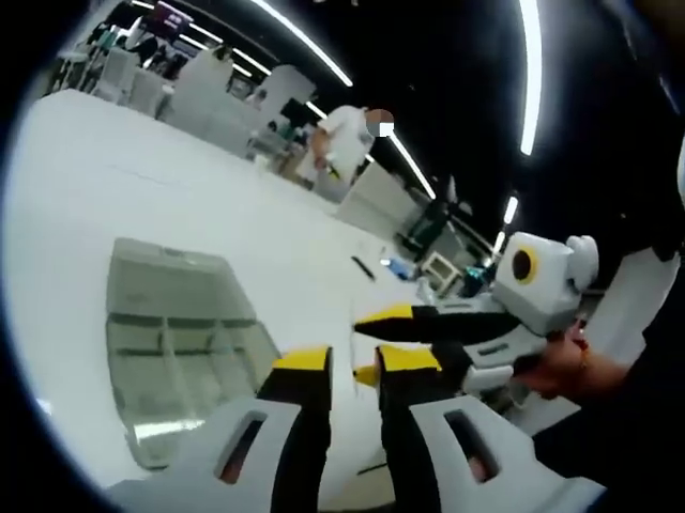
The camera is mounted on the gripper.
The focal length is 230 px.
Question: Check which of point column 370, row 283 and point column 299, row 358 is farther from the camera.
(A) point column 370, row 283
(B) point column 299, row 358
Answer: A

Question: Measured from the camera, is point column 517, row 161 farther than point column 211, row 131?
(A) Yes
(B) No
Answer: A

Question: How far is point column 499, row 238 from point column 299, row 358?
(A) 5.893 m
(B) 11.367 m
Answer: A

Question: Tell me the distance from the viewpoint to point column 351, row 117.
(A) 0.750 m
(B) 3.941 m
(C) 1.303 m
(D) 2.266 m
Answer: C

